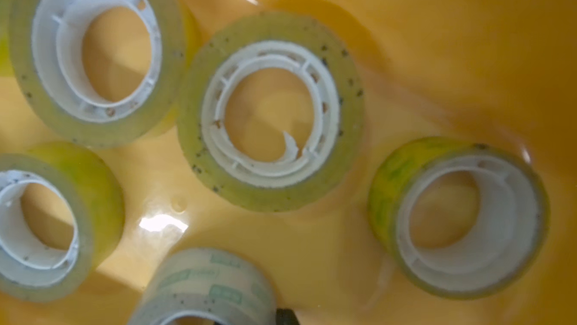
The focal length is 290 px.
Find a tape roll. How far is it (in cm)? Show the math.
Location: (466, 269)
Endpoints: (444, 296), (469, 143)
Size in pixels = √((469 − 444)² + (296 − 143)²) = 155 px
Physical size ≈ 3.9 cm
Depth = focal length × physical size / size in pixels = 290 × 3.9 / 155 = 7.3 cm
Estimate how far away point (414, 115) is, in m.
0.087
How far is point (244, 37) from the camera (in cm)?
7.2
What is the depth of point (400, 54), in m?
0.083
